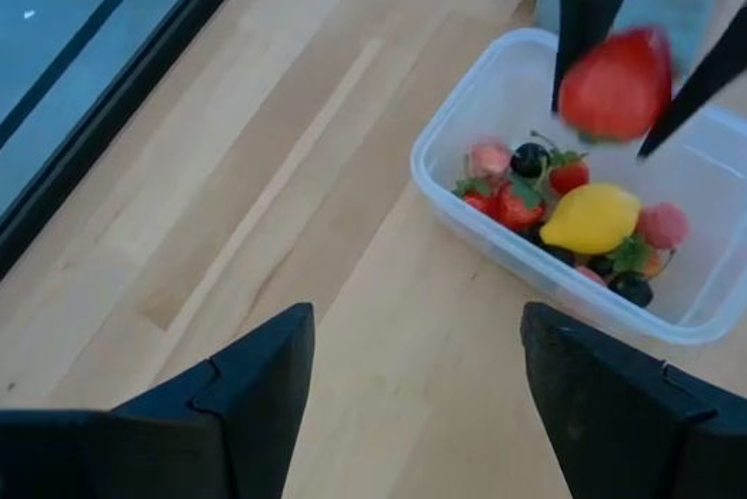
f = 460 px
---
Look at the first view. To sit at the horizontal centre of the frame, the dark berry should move left.
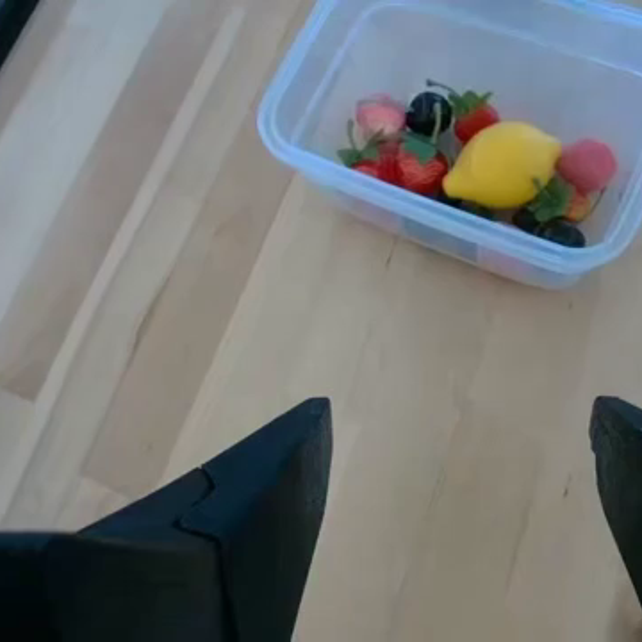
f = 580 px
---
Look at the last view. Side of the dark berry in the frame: right.
